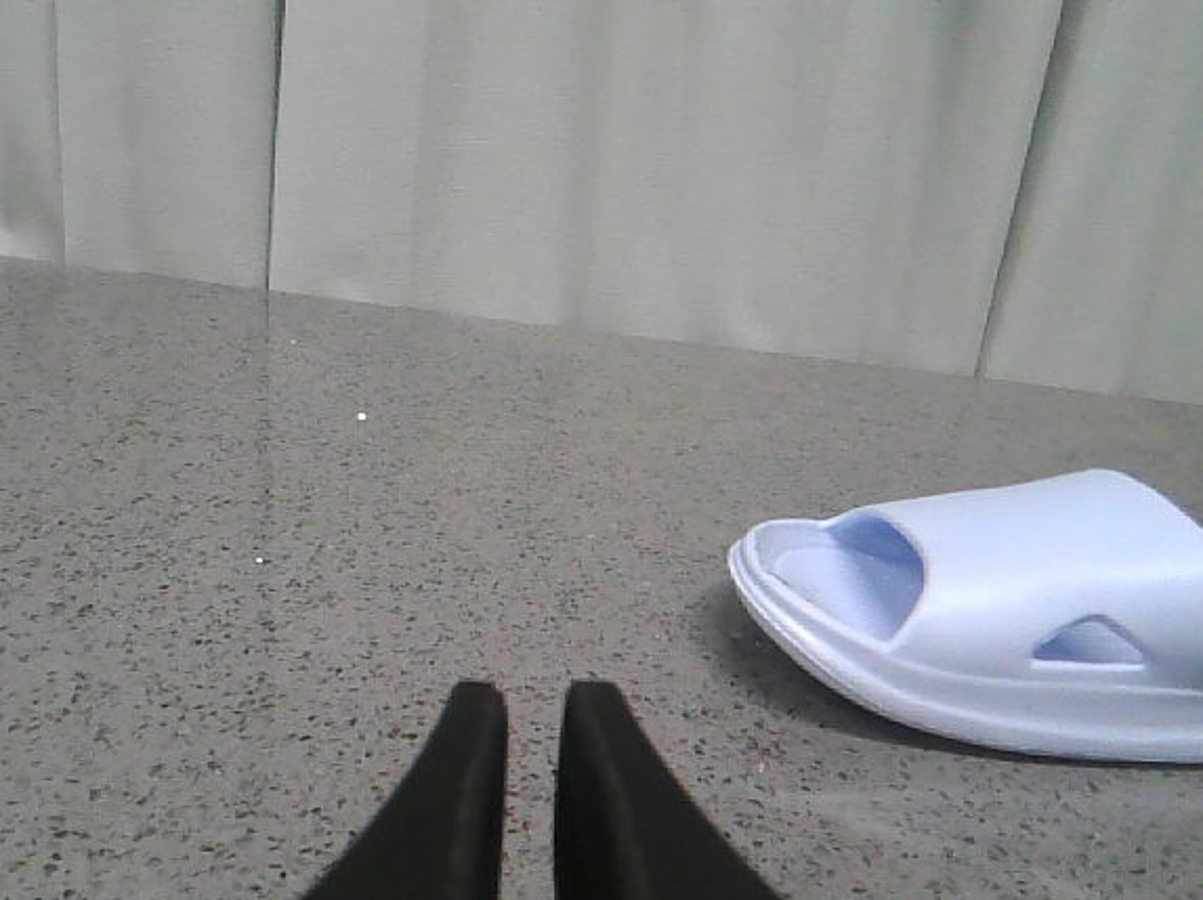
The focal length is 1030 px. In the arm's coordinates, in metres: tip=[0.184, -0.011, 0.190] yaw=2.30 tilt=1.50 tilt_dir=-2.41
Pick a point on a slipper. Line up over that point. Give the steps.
Slipper: at (1029, 617)
Going straight down, the gripper lands: below the image
Error right in the image ~ 0.137 m
Error up in the image ~ 0.137 m
Image right, in the arm's axes = (cos(yaw), sin(yaw)) = (cos(2.30), sin(2.30)) = (-0.666, 0.746)
Image up, in the arm's axes = (-sin(yaw), cos(yaw)) = (-0.746, -0.666)
Move = error right * image right + error up * image up = 0.137 * (-0.666, 0.746) + 0.137 * (-0.746, -0.666) = (-0.193, 0.011) m
Goal = tip + move = (0.184, -0.011) + (-0.193, 0.011) = (-0.009, 0.000) m
Length of the move = sqrt((-0.193)**2 + 0.011**2) = 0.193 m
Lined up to begin with (within 0.02 m)? 0.193 >= 0.02, so no
